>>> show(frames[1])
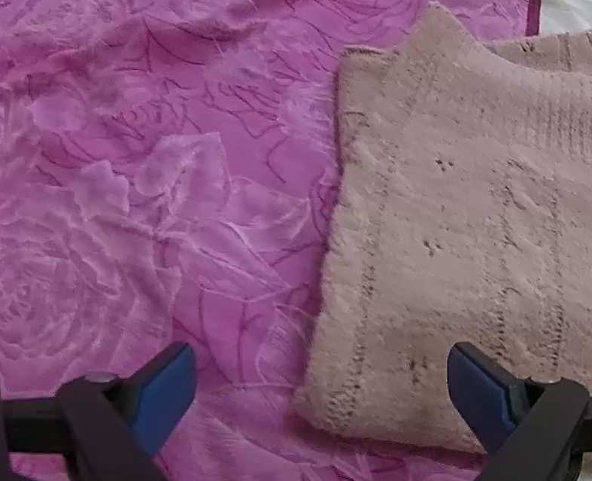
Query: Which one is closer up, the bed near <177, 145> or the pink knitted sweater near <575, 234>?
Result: the pink knitted sweater
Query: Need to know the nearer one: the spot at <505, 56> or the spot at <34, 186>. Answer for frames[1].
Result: the spot at <34, 186>
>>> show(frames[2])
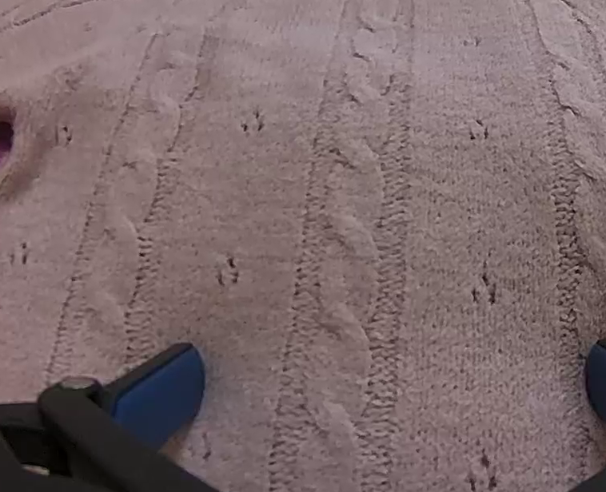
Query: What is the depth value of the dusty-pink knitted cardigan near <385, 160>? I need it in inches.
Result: 6.6in
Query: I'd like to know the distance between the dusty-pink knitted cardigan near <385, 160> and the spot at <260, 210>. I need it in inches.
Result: 1.5in
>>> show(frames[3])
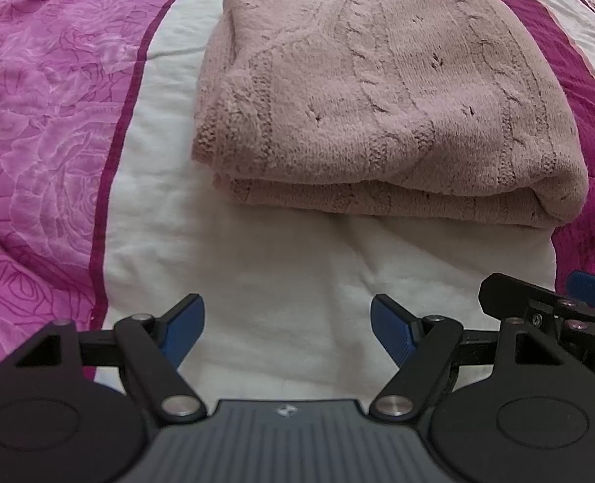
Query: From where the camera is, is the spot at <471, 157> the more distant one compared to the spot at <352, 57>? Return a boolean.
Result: false
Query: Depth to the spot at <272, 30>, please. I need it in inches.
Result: 6.1in
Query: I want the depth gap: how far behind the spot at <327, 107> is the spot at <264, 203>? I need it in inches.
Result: 1.0in
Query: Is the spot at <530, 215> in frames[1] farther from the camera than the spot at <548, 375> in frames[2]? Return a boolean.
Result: true
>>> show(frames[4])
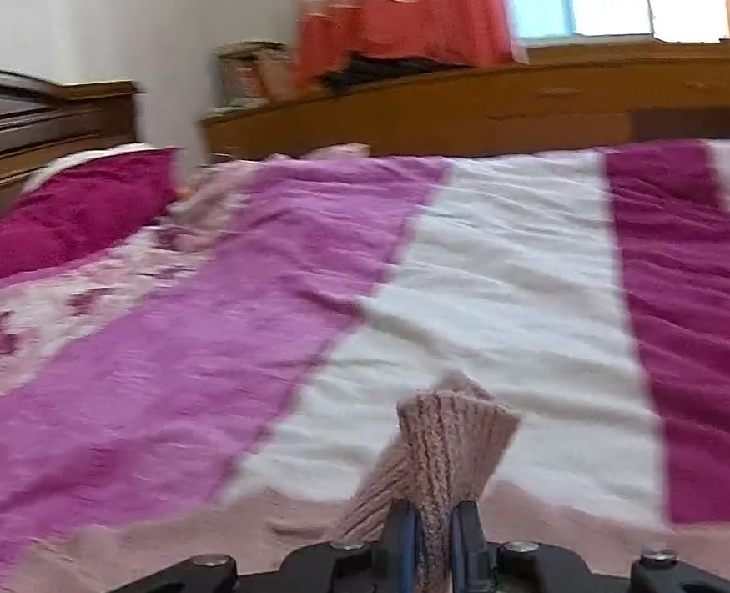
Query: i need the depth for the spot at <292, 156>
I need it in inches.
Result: 98.0in
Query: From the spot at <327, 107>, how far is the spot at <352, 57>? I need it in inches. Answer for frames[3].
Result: 2.0in
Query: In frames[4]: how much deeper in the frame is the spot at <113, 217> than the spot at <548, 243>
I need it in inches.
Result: 19.4in
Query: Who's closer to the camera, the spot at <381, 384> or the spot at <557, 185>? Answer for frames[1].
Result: the spot at <381, 384>
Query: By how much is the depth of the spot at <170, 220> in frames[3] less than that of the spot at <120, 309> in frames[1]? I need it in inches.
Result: 1.4in
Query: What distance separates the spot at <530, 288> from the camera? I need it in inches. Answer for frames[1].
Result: 7.8in
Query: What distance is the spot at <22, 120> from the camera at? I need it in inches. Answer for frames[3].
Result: 7.5in
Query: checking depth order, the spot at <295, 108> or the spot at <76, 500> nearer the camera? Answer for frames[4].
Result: the spot at <76, 500>
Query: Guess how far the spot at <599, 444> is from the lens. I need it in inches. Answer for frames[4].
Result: 14.6in
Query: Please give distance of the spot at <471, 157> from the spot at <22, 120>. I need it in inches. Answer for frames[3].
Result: 11.0in
